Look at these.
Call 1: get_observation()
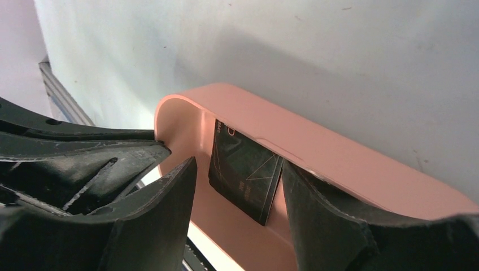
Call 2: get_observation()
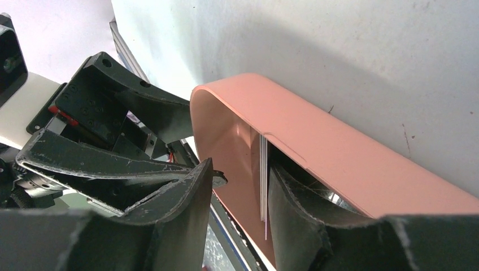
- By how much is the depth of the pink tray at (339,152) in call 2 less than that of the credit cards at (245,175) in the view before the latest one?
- 0.069 meters.
